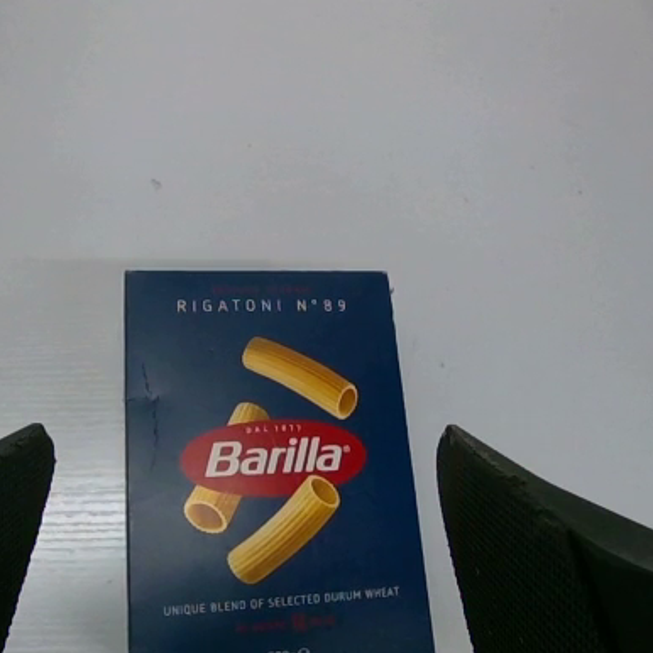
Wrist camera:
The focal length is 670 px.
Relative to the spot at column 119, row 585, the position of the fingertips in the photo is higher.
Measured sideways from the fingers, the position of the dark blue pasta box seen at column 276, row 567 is 1.0 centimetres to the right.
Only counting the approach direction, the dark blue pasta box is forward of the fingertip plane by 3.4 centimetres.
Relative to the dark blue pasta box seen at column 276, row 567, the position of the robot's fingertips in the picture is higher.
